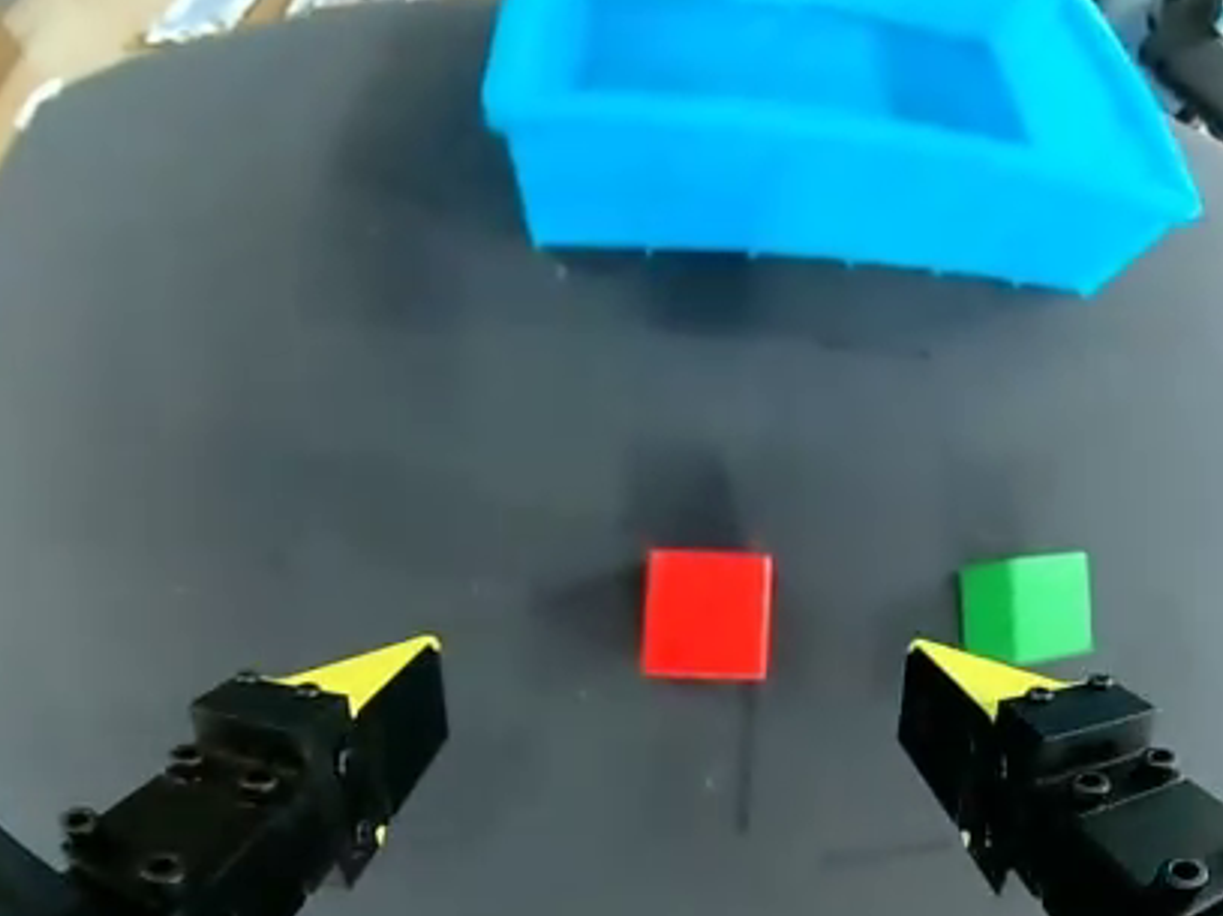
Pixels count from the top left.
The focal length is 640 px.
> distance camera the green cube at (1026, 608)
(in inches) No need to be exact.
6 in
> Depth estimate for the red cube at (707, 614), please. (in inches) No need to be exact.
6 in
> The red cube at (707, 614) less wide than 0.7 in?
no
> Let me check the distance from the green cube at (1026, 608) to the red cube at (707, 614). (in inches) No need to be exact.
4 in
